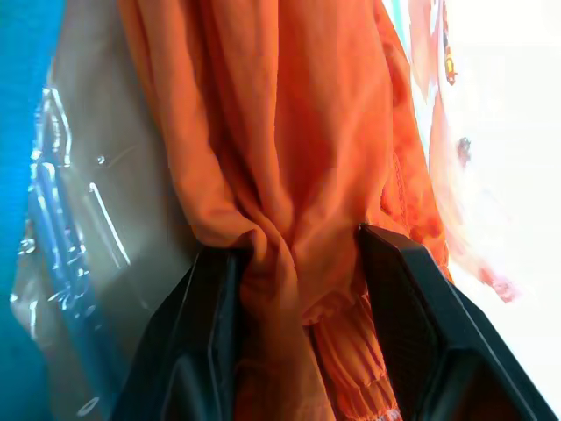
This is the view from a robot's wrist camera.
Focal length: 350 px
Query: Tell me the distance between the camera and the orange cloth at pixel (289, 132).
A. 7.1 in
B. 3.4 in
C. 2.4 in
D. 4.9 in
Result: B
Query: Tell me the distance between the camera and the surface at (341, 348).
A. 7.5 in
B. 3.8 in
C. 15.0 in
D. 1.9 in
Result: B
Query: Tell me the distance between the camera and the surface at (449, 337).
A. 5.8 in
B. 3.6 in
C. 2.3 in
Result: C
Query: Tell me the distance between the camera and the surface at (185, 251).
A. 1.7 in
B. 7.4 in
C. 3.6 in
Result: C
Query: Tell me the distance between the camera and the surface at (148, 338).
A. 6.6 in
B. 11.1 in
C. 4.0 in
D. 2.4 in
Result: D
Query: Tell me the distance between the camera and the surface at (42, 345).
A. 0.8 in
B. 1.5 in
C. 2.8 in
D. 5.2 in
Result: C
Query: Can you tell if the surface at (461, 317) is more than 1.3 in away from the camera?
A. Yes
B. No
Result: A
